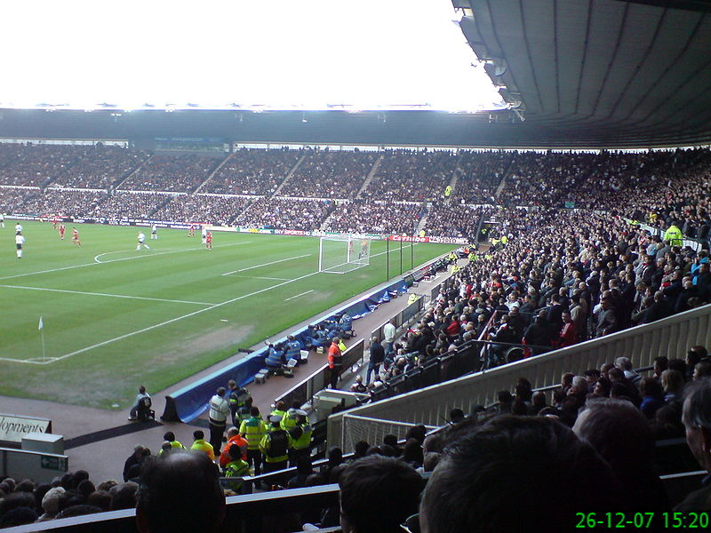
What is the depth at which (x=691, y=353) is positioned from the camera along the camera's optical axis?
6754 millimetres

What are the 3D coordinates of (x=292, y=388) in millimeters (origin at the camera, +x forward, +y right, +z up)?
(14453, -1522, -2969)

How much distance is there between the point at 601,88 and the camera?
83.0 ft

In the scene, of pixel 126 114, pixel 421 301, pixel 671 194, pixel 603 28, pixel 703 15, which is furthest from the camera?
pixel 126 114

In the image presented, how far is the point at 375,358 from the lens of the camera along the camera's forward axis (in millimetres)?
15828

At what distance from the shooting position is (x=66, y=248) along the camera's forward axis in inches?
1570

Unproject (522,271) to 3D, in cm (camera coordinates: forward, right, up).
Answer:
(1938, 543, -16)

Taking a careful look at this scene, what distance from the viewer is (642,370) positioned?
340 inches

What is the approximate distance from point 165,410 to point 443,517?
13.0 metres

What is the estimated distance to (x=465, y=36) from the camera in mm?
20484

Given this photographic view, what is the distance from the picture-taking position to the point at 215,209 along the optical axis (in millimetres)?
68000

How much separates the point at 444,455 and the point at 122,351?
18251mm

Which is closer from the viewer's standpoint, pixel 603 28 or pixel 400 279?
pixel 603 28

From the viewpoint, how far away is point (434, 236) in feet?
191

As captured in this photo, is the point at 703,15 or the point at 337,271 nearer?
the point at 703,15

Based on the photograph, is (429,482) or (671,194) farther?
(671,194)

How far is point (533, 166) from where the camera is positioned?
64562 mm

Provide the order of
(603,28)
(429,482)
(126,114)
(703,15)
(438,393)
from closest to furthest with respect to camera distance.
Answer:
(429,482), (438,393), (703,15), (603,28), (126,114)

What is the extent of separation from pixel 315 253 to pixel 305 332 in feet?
80.1

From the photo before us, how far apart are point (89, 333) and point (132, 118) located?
195 ft

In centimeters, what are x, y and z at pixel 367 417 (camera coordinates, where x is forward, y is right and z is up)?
(913, 18, -233)

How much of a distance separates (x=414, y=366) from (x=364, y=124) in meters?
56.8

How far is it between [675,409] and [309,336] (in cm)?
1578
